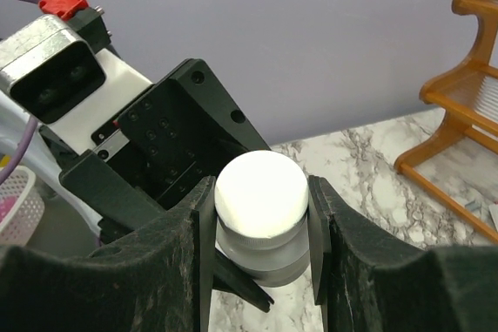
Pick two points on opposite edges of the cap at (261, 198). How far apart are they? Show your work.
Actual size ≈ 4.1 cm
Opposite edges: (261, 150), (261, 249)
Size in the image = 249 − 150 = 99 px
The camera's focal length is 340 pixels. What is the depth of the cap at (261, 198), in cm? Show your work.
Distance from the camera = focal length × actual size / size in the image = 340 × 4.1 / 99 = 14.1 cm
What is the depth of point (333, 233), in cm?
8.7
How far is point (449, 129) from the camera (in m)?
0.630
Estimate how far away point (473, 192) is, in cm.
57.1
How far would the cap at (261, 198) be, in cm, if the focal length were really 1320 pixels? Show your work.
Distance from the camera = focal length × actual size / size in the image = 1320 × 4.1 / 99 = 54.7 cm
